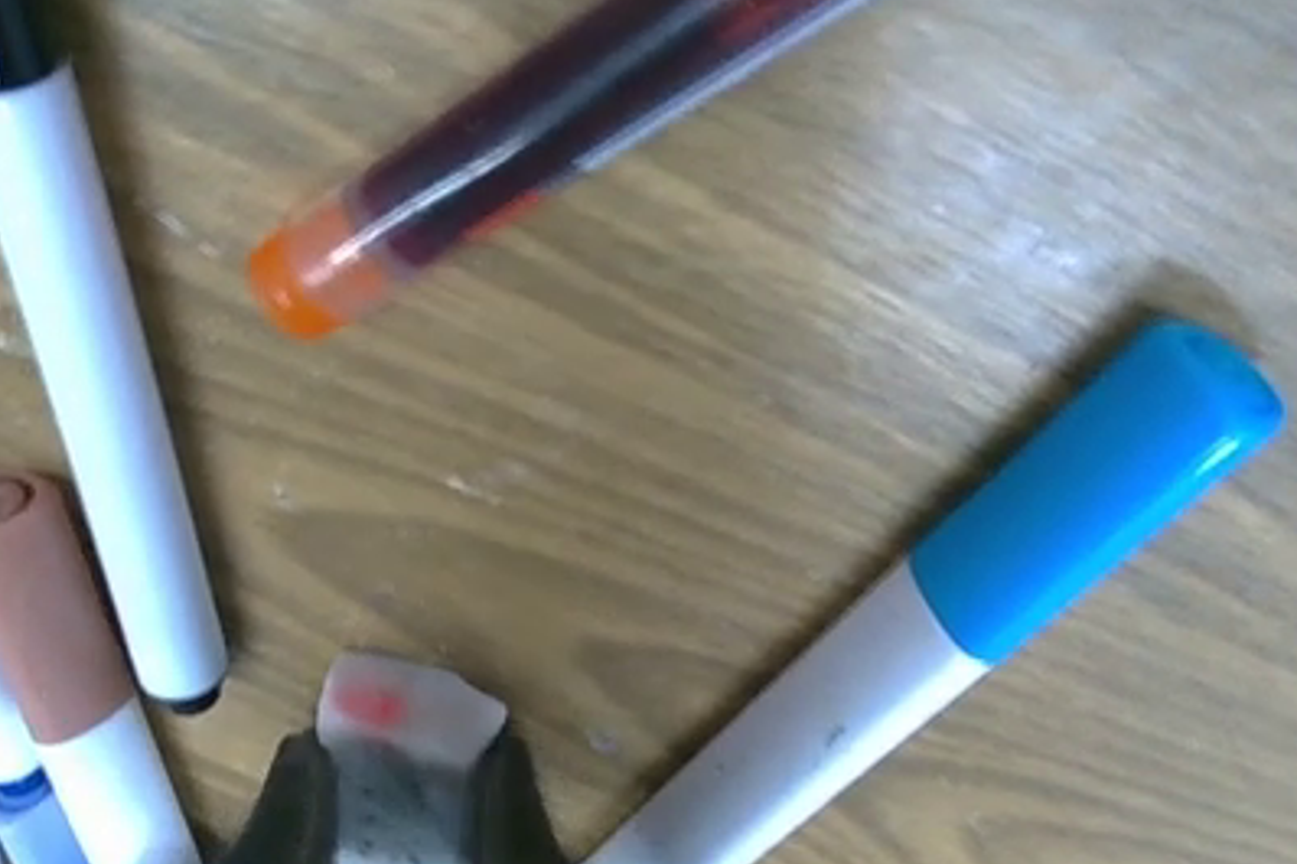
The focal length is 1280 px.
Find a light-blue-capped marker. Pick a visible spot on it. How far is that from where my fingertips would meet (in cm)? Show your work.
Where the fingertips would meet: at (415, 769), depth ≈ 14.9 cm
Light-blue-capped marker: at (949, 604), depth ≈ 11.2 cm
Forward = object depth - fingertip depth = 11.2 - 14.9 = -3.7 cm
Right of the fingertips ≈ 4.8 cm
Down from the fingertips ≈ -1.9 cm
Straight-line distance = √(forward² + right² + down²) = √((-3.7)² + 4.8² + (-1.9)²) = 6.4 cm
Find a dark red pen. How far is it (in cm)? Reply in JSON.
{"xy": [689, 30], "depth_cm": 8.4}
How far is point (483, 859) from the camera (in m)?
0.106
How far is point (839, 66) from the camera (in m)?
0.091
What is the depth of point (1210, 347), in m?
0.097
